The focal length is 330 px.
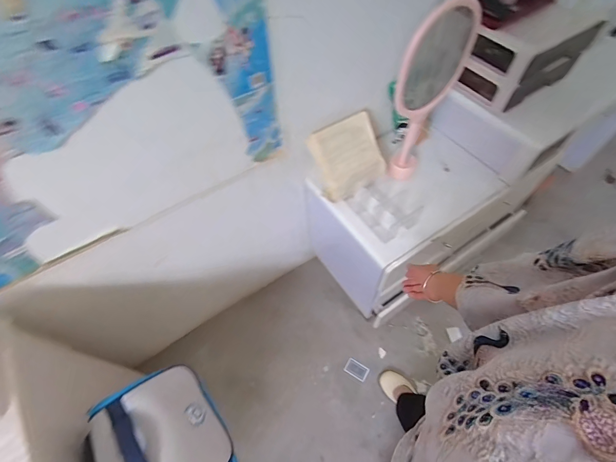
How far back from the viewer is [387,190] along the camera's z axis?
1.015 m

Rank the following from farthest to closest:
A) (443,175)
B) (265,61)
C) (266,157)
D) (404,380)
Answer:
(404,380) > (443,175) > (266,157) > (265,61)

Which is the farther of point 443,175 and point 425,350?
point 425,350

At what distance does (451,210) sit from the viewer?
1032 mm

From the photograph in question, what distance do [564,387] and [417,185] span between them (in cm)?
85.5

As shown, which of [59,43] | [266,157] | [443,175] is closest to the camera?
[59,43]

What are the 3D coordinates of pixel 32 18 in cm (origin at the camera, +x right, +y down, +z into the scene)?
(-38.2, -29.4, 45.3)

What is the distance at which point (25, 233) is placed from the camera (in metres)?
0.664

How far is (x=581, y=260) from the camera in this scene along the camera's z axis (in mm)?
313

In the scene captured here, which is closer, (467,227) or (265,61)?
(265,61)

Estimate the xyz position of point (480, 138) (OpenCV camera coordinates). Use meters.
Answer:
(0.556, -0.298, 1.058)

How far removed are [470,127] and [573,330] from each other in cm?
92.9

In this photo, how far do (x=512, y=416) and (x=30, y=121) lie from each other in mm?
737

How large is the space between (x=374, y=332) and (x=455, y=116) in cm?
86.0

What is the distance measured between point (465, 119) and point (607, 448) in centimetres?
102.2

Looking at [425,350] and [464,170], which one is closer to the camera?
[464,170]

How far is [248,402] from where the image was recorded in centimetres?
123.3

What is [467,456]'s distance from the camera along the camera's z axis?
9.91 inches

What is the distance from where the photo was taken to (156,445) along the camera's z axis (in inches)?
25.81

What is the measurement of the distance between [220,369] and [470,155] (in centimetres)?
120.5

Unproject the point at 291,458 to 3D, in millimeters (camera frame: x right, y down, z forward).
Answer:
(-58, 789, 1137)

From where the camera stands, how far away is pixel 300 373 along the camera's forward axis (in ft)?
4.222

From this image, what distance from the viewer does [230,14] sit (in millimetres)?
600
